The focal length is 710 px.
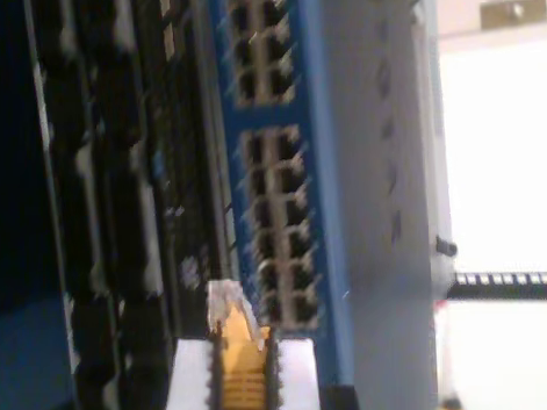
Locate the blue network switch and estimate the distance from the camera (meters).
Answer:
(358, 160), 0.343 meters

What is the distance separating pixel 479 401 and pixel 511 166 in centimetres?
94.3

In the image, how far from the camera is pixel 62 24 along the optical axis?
31.4 cm

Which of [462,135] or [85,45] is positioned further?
[462,135]

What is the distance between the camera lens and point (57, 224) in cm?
32.9

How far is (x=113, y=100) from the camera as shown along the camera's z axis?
31.3 cm

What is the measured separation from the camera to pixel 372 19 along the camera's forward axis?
1.259 ft

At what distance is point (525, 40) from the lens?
3041 mm

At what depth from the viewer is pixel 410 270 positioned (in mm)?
434

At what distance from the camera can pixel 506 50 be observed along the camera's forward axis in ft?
10.058

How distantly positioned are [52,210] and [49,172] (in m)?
0.018

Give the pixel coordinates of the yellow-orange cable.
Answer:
(239, 393)

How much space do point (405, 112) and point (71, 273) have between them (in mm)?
231

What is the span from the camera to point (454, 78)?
3119 mm

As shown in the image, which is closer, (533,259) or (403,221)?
(403,221)

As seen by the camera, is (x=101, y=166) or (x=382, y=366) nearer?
(x=101, y=166)

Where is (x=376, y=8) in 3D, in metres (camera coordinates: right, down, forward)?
(0.057, -0.108, 0.393)

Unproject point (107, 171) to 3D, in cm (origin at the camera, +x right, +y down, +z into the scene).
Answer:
(-7.4, -1.5, 31.3)

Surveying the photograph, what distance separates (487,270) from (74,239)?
762 millimetres
